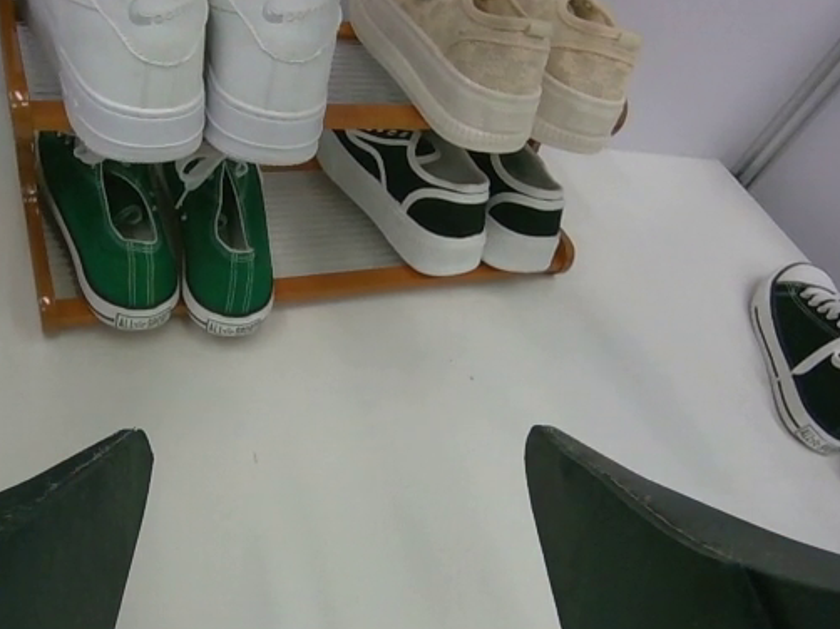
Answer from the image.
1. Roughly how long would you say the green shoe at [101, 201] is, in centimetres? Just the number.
14
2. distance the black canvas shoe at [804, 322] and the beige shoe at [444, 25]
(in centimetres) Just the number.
48
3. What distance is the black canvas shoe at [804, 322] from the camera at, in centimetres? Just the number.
65
